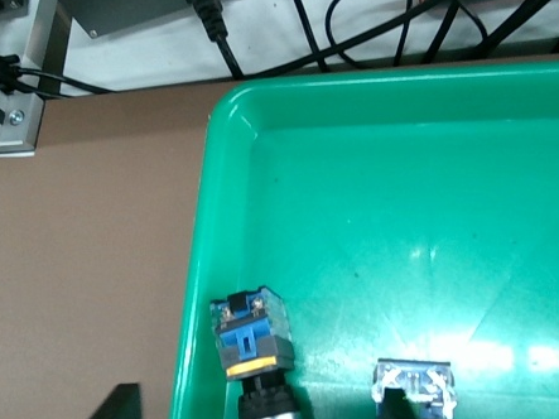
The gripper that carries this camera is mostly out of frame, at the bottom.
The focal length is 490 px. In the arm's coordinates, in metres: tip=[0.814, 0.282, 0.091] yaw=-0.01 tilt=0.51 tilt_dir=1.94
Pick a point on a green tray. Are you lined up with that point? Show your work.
Green tray: pixel (491, 220)
Spot straight below the gripper: (302, 406)
Gap right in the picture ≈ 0.100 m
Gap up in the picture ≈ 0.092 m
Picture right, in the arm's axes = (cos(yaw), sin(yaw)) = (cos(-0.01), sin(-0.01)) = (1.000, -0.010)
Picture up, in the arm's axes = (-sin(yaw), cos(yaw)) = (0.010, 1.000)
Move = gap right × picture right + gap up × picture up = 0.100 × (1.000, -0.010) + 0.092 × (0.010, 1.000) = (0.101, 0.091) m
Target = tip + move = (0.814, 0.282) + (0.101, 0.091) = (0.915, 0.373) m
Length of the move = √(0.101² + 0.091²) = 0.136 m
Lined up (within 0.02 m)? 0.136 ≥ 0.02, so no
